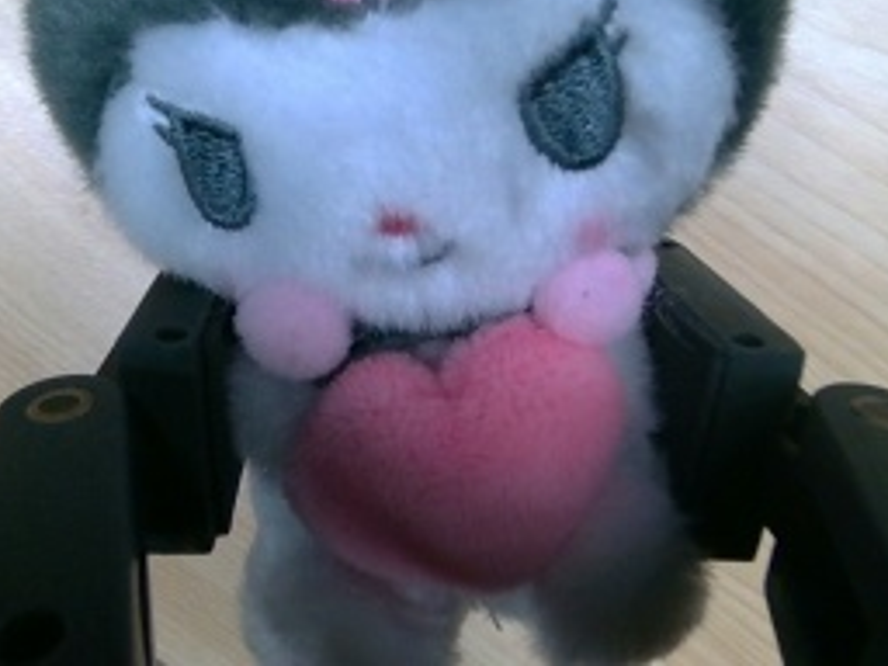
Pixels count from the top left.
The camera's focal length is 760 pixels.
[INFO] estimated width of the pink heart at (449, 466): 25 millimetres
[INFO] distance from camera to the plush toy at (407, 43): 56 millimetres
